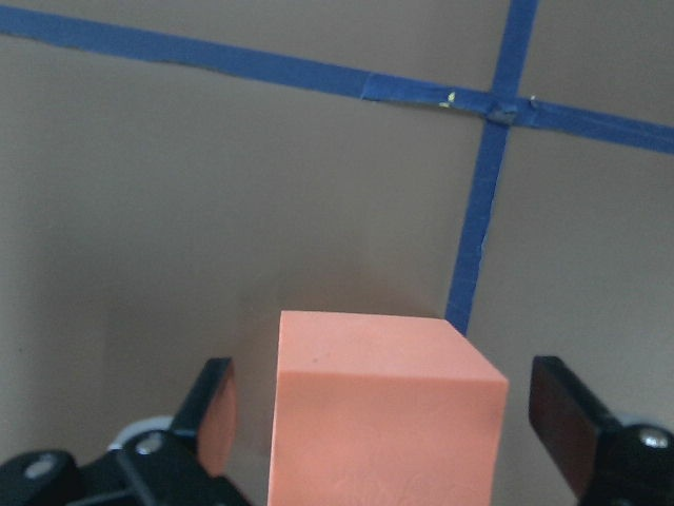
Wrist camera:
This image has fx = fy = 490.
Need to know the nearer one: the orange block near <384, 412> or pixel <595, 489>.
pixel <595, 489>
